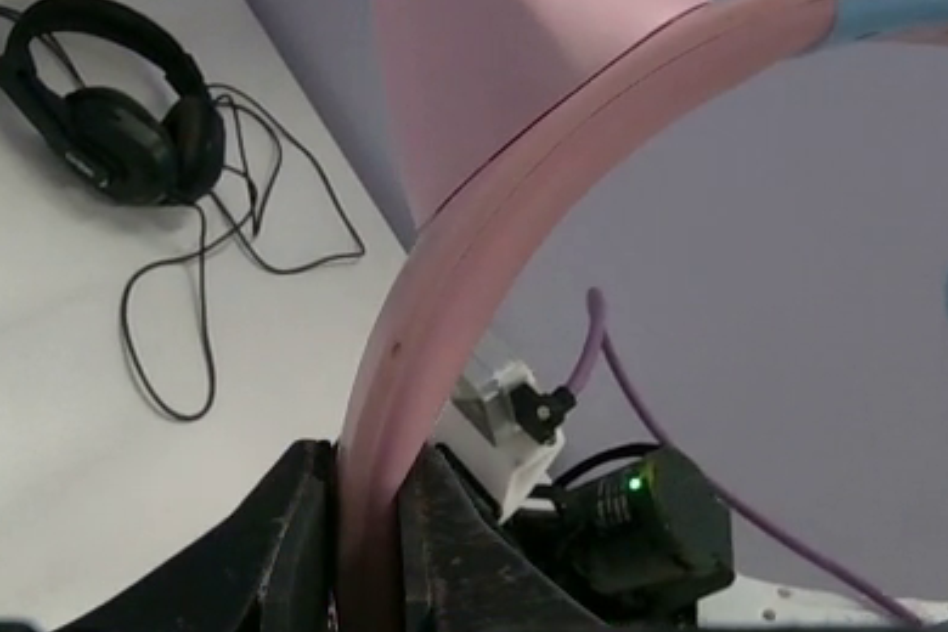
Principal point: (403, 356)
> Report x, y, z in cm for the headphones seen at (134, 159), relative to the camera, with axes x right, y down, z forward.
(-18.8, -13.8, 66.6)
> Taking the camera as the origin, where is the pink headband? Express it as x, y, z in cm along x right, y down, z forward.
(1.8, -3.9, 12.0)
